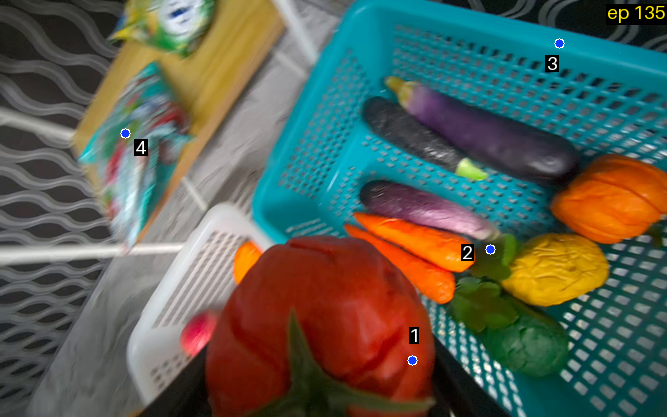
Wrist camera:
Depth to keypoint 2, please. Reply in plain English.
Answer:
Relative to the camera, keypoint 2 sits at a depth of 22.7 cm.
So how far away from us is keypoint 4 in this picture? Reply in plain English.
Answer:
Looking through the camera, keypoint 4 is about 20.3 cm away.
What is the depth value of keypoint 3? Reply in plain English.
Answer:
From the viewpoint of this photo, keypoint 3 is 17.5 cm away.
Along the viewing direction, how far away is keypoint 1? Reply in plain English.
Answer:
The depth at keypoint 1 is 6.3 cm.
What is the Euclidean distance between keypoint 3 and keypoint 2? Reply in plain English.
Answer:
A string stretched from keypoint 3 to keypoint 2 would measure 16.4 cm.
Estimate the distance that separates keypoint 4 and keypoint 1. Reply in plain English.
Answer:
Measured in 3D, the distance from keypoint 4 to keypoint 1 is 25.9 cm.
